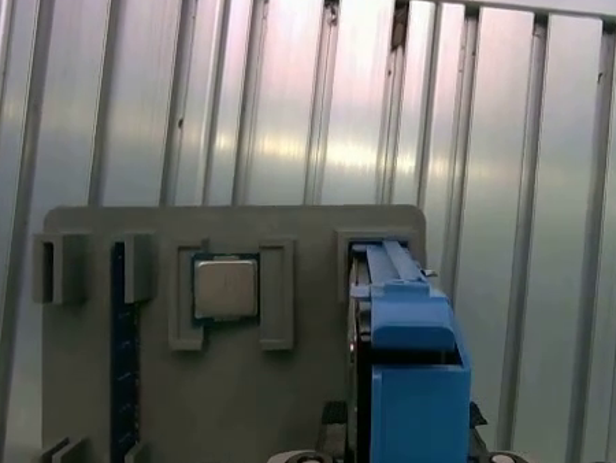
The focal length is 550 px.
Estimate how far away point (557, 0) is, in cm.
30.9
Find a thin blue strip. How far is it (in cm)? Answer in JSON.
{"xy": [119, 362], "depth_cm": 27.1}
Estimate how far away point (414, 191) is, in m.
0.30
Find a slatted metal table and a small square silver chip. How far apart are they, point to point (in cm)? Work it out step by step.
Slatted metal table: pixel (585, 155), depth: about 30.8 cm
Small square silver chip: pixel (226, 288), depth: about 28.3 cm
Difference in the image plane: about 21.0 cm
Depth difference = 30.8 - 28.3 = 2.5 cm
Distance = sqrt(difference in the image plane^2 + depth difference^2) = sqrt(21.0^2 + 2.5^2) = 21.1 cm
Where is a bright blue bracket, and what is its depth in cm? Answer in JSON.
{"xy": [409, 410], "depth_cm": 11.2}
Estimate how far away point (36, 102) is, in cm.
30.4
